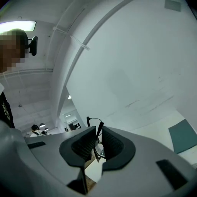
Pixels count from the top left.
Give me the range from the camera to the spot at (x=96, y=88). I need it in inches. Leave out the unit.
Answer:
31.2
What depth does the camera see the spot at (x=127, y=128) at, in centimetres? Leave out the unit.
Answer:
61.8
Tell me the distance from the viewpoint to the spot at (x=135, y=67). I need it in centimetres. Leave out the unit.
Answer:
44.7
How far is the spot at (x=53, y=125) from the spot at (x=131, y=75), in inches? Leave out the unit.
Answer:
292.2
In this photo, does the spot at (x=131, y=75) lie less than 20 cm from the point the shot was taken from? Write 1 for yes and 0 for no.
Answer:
0
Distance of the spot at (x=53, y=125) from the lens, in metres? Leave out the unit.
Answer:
4.903
